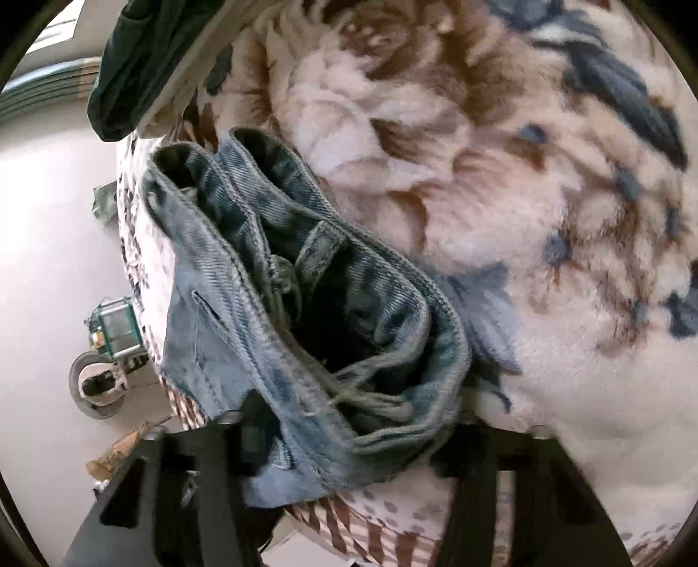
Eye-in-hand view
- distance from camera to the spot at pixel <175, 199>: 0.08 m
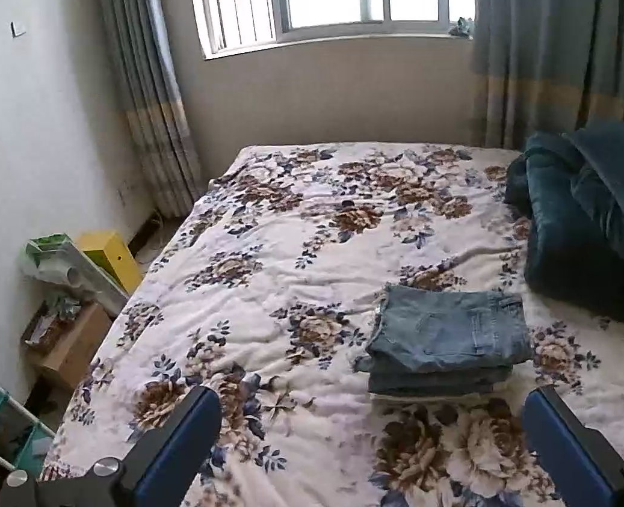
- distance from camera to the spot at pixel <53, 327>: 1.43 m
